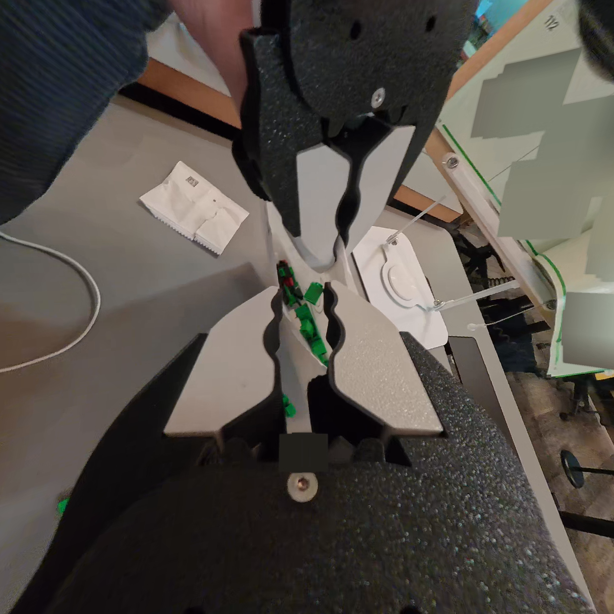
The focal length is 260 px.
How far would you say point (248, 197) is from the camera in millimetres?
334

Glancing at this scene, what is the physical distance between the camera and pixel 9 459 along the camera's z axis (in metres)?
0.156

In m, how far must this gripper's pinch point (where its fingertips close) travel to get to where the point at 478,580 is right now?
0.120

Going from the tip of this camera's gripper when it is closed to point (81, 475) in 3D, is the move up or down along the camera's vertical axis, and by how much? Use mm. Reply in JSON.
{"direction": "down", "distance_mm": 46}

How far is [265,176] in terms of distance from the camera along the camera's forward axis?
0.095 m

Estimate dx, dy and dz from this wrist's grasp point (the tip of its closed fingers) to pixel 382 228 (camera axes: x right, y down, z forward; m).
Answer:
(0.139, -0.133, 0.323)

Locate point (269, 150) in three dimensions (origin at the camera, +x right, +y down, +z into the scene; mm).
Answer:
(-13, -53, 88)

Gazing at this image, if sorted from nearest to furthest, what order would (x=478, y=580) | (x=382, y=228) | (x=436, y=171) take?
(x=478, y=580)
(x=382, y=228)
(x=436, y=171)

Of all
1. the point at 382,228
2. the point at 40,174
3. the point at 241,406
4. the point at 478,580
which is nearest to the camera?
the point at 478,580

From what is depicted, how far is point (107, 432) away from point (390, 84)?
137mm

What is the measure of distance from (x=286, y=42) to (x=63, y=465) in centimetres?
25.0

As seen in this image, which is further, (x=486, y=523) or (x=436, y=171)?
(x=436, y=171)

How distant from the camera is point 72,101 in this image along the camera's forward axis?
4.43 inches

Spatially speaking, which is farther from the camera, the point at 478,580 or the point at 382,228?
the point at 382,228

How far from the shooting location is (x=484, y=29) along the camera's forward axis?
3491mm

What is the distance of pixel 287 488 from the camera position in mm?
50

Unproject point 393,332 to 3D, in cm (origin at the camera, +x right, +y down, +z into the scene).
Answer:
(3.2, 0.9, 9.4)

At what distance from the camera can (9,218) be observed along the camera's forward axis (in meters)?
0.156

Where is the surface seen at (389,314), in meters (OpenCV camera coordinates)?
(0.124, 0.012, 0.389)

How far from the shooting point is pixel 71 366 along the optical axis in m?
0.185

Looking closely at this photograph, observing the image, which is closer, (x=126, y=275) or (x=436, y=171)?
(x=126, y=275)

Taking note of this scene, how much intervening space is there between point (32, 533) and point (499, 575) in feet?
0.779

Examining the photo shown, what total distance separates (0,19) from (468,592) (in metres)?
0.193

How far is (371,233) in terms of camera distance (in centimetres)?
44.3

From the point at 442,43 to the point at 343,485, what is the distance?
0.455 ft

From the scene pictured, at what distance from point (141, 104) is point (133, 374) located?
311mm

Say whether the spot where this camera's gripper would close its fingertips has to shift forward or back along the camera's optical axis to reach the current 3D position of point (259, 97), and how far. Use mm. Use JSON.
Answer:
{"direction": "back", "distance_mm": 68}
